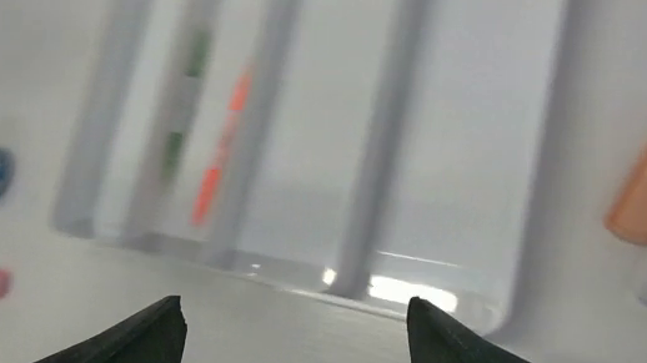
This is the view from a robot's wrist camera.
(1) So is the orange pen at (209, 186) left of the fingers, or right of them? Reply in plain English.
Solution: In this image, the orange pen at (209, 186) sits on the gripper's left.
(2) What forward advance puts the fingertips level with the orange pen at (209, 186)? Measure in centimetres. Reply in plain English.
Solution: Only counting the approach direction, the orange pen at (209, 186) is forward of the fingertip plane by 20.3 centimetres.
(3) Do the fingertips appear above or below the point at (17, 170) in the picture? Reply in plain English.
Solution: In the picture, the fingertips are below the point at (17, 170).
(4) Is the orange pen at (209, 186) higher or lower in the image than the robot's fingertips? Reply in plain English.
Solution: The orange pen at (209, 186) is higher in the image.
